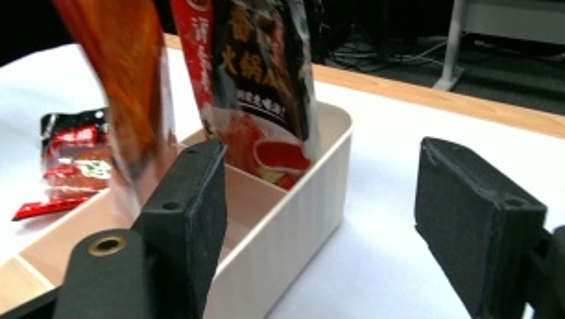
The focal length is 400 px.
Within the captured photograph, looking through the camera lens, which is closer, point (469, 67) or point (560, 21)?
point (560, 21)

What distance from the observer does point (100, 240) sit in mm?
69

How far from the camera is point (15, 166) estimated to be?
41.0 centimetres

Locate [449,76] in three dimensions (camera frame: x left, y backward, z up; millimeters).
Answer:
(-724, -1712, 360)

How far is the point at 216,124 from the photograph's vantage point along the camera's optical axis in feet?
0.98

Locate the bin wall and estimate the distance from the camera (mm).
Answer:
(303, 187), 222 mm

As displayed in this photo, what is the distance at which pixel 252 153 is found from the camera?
270 millimetres

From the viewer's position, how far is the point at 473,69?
6.066 ft

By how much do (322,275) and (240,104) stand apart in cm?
13.2

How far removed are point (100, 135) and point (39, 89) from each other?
0.20 m

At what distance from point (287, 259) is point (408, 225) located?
117mm

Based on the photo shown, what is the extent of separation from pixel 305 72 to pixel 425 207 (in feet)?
0.42

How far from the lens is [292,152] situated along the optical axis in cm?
24.3

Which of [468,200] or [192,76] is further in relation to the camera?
[192,76]

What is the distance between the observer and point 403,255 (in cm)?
29.2

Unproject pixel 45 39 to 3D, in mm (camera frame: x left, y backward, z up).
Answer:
(799, -1336, 405)

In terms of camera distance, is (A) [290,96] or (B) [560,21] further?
(B) [560,21]

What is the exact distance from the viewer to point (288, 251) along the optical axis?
24.4 cm
